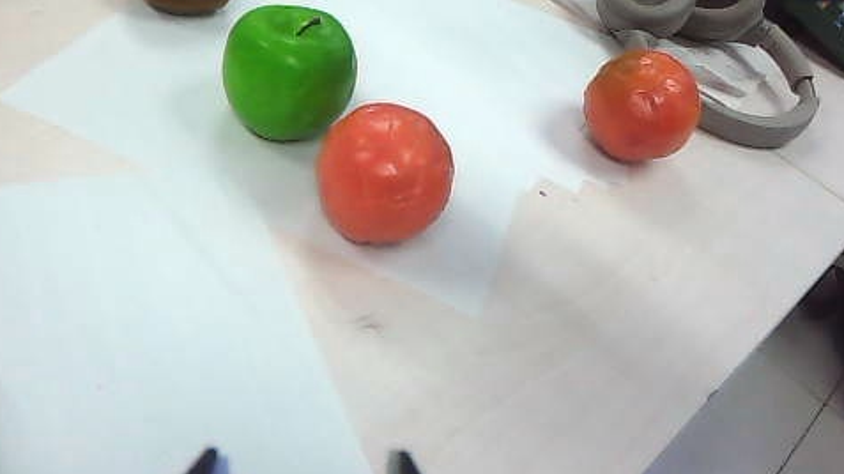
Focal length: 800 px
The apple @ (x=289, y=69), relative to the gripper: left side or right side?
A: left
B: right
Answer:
A
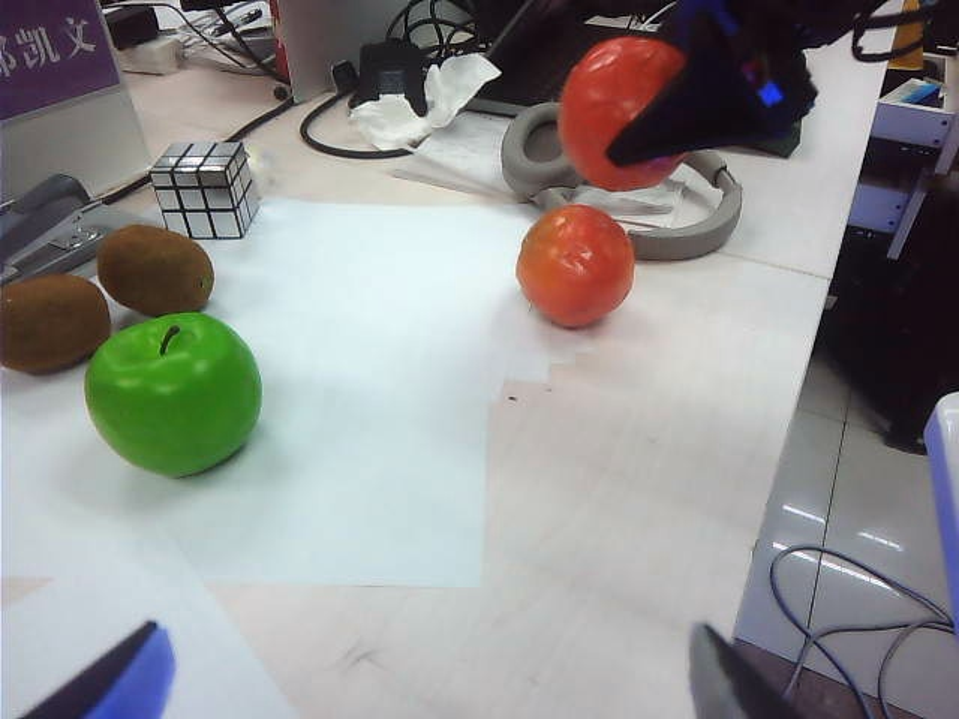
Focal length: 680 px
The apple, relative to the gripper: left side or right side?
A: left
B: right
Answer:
A
